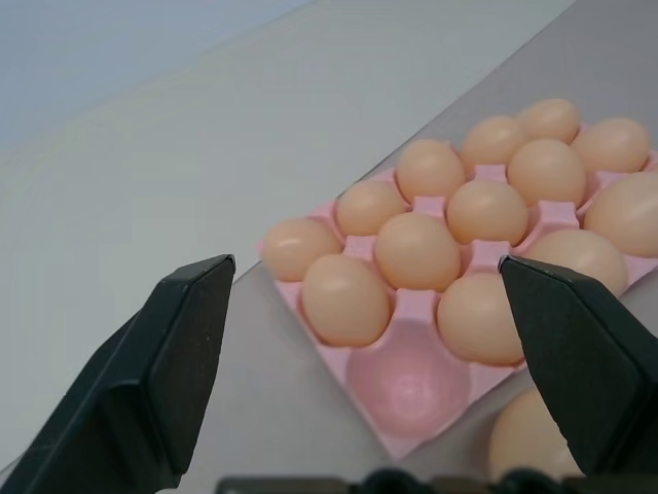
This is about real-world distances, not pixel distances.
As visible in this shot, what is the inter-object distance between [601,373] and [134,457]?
78 mm

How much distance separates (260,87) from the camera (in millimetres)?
445

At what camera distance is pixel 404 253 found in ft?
0.611

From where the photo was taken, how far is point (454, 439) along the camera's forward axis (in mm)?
167

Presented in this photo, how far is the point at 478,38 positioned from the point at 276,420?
1.501 ft

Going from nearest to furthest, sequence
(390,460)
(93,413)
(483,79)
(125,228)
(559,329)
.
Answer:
(93,413) < (559,329) < (390,460) < (125,228) < (483,79)

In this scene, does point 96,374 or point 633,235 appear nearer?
point 96,374

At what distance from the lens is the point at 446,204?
225mm

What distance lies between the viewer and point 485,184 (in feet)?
0.672

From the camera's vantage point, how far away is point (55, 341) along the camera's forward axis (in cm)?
23.6

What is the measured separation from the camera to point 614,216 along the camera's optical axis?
18.5cm

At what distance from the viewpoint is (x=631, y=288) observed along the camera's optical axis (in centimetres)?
20.5

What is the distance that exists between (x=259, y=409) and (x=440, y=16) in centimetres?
52.5

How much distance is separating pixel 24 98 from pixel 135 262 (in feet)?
0.959

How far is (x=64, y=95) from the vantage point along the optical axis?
0.445 meters

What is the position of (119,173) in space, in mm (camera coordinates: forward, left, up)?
(360, 188, 69)

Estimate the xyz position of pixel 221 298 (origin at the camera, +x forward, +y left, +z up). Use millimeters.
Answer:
(93, 25, -11)

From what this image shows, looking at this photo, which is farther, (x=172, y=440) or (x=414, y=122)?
(x=414, y=122)

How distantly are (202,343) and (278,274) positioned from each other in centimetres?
13.0

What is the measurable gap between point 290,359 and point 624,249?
165 millimetres

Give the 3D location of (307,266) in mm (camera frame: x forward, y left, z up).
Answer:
(200, 10, -8)

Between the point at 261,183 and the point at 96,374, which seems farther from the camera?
the point at 261,183

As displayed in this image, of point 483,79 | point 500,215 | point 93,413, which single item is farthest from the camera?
point 483,79
